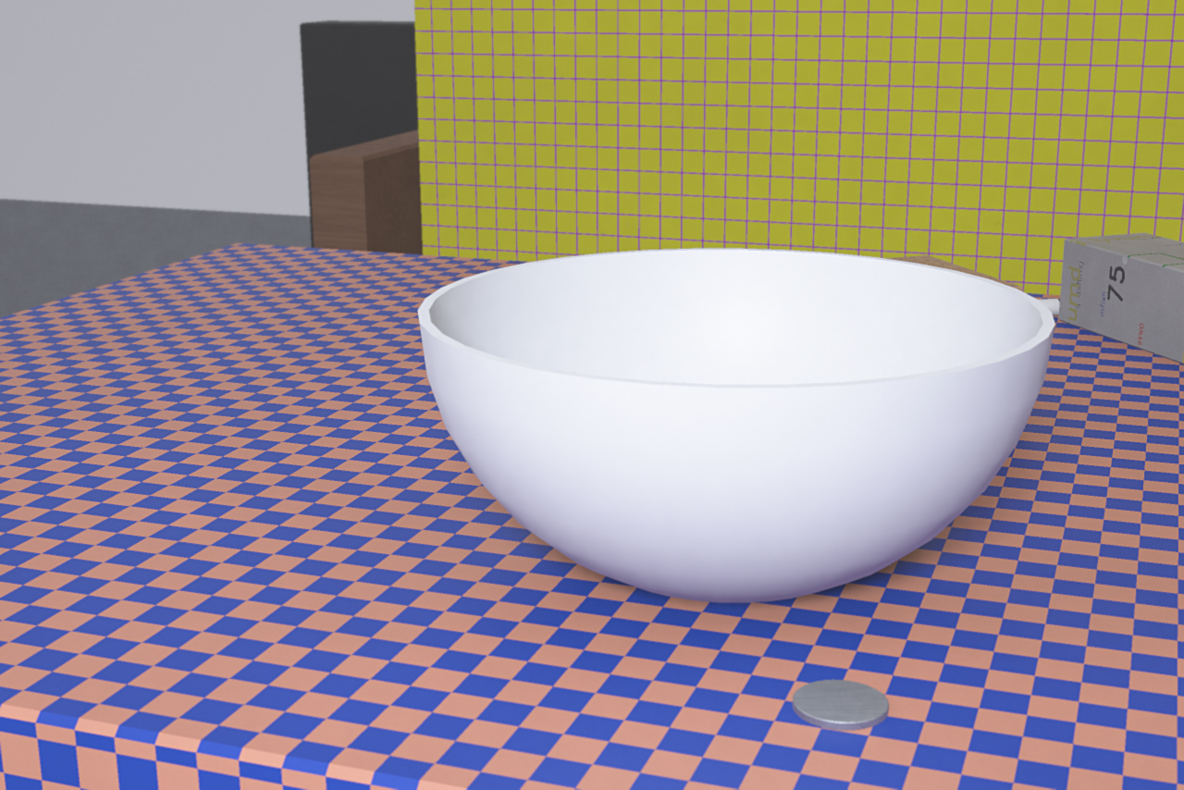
Comparing the coin near (x=840, y=705) and the spot at (x=1170, y=184), the more distant object is the spot at (x=1170, y=184).
The camera sees the spot at (x=730, y=351) at a depth of 0.52 m.
Along the camera's viewing axis, the bowl near (x=734, y=450) is 0.36 m out.
